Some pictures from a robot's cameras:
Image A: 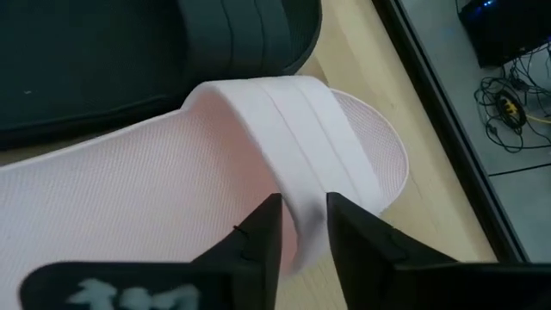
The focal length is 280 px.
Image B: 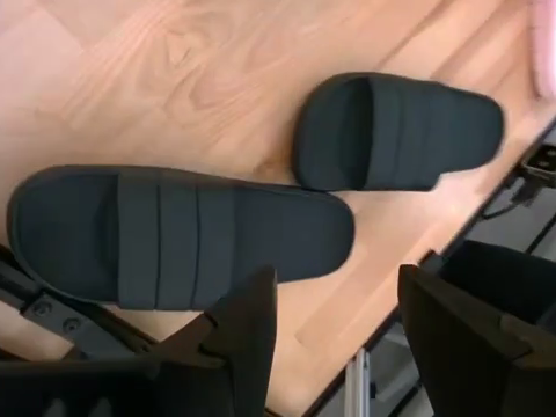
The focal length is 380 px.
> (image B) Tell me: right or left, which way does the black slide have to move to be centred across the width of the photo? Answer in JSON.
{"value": "left"}
